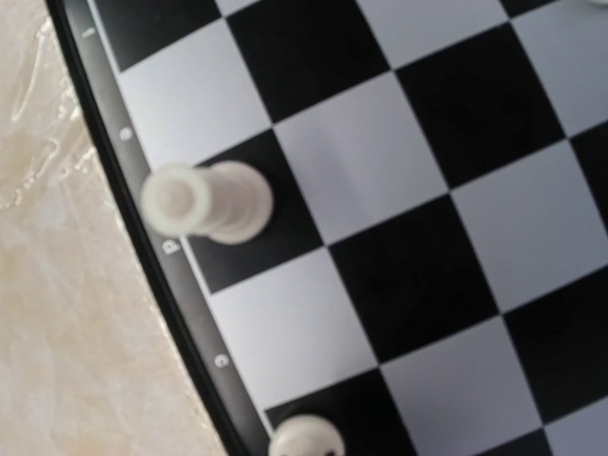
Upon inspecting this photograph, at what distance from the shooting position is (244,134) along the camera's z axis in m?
0.116

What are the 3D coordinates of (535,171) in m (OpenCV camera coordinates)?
(0.055, -0.013, 0.106)

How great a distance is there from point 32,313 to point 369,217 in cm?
11.3

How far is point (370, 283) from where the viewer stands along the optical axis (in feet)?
0.371

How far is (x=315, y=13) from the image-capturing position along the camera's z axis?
0.371 ft

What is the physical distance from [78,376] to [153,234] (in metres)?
0.062

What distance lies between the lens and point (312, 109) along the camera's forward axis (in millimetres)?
114

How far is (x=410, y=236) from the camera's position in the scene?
0.111m

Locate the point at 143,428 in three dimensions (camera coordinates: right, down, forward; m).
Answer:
(-0.049, 0.063, 0.141)

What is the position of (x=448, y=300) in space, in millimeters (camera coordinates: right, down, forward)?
(35, 17, 110)

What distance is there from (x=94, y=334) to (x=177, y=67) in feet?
0.278

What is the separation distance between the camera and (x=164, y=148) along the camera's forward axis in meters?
0.120

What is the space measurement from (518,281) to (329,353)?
0.158ft

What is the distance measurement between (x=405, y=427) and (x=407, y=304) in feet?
0.103

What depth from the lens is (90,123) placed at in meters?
0.124

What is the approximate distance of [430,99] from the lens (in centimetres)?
11.0

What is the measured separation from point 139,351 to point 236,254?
51 millimetres

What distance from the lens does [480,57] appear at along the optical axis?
0.107 metres

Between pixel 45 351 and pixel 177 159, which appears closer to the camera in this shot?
pixel 177 159

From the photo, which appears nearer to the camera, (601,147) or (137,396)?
(601,147)
